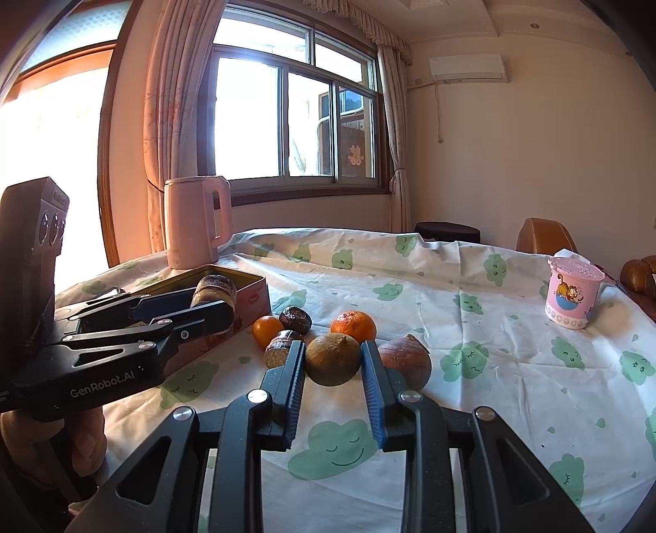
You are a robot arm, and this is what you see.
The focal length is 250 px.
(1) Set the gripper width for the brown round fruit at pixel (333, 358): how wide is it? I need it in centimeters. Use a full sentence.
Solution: The brown round fruit at pixel (333, 358) is roughly 2.5 cm across.
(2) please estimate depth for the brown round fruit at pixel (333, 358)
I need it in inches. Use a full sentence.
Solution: The camera sees the brown round fruit at pixel (333, 358) at a depth of 4.1 in.
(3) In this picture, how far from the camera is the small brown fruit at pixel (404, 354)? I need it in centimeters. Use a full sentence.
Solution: The small brown fruit at pixel (404, 354) appears at a camera distance of 17.2 cm.
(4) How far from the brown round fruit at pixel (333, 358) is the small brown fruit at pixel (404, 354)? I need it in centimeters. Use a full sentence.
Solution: Measured in 3D, the distance from the small brown fruit at pixel (404, 354) to the brown round fruit at pixel (333, 358) is 8.8 cm.
